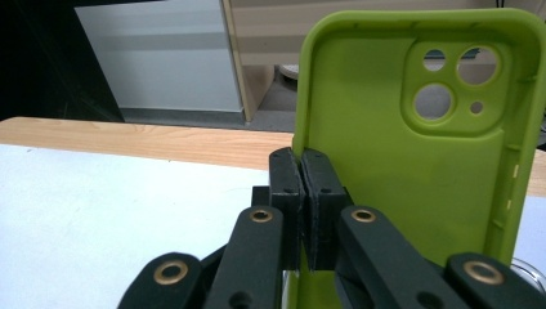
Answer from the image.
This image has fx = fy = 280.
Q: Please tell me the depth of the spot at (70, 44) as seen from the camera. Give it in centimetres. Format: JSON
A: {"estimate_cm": 120.0}
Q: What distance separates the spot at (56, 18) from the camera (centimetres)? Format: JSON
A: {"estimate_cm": 113.3}
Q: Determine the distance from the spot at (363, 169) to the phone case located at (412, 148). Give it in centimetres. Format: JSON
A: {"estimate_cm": 1.9}
